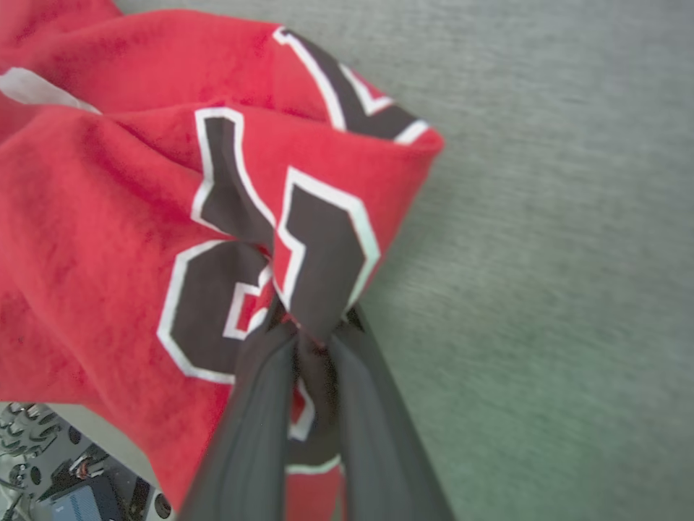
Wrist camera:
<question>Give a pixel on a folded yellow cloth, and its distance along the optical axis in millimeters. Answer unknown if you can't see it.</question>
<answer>unknown</answer>
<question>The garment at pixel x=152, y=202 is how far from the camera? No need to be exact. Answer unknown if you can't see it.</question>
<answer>109 mm</answer>
